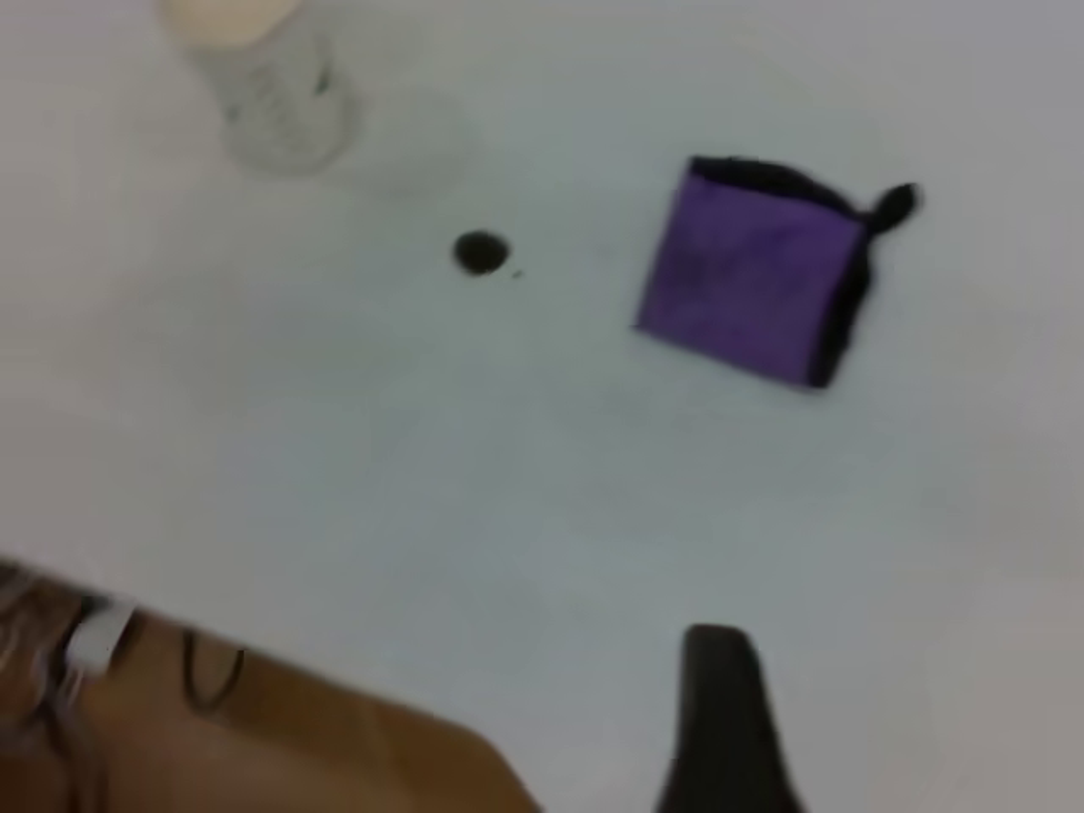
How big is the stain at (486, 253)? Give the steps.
Physical span: about 3.3 cm
Edges: (453, 253), (510, 253)
Apparent span = 510 - 453 = 57 px
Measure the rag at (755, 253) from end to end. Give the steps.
Physical span: about 11.4 cm
Edges: (668, 224), (868, 291)
Apparent span = sqrt((868 - 668)^2 + (291 - 224)^2) = 211 px
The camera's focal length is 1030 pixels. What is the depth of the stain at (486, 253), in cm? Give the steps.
Depth = focal length * physical span / apparent span = 1030 * 3.3 / 57 = 59.6 cm
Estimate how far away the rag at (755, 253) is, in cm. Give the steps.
Depth = focal length * physical span / apparent span = 1030 * 11.4 / 211 = 55.6 cm
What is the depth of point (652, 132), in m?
0.622
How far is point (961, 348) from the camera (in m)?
0.543
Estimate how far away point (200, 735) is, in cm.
114.3
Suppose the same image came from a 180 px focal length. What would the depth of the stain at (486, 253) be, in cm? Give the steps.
Depth = focal length * physical span / apparent span = 180 * 3.3 / 57 = 10.4 cm
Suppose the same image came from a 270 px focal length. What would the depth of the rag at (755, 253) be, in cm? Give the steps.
Depth = focal length * physical span / apparent span = 270 * 11.4 / 211 = 14.6 cm
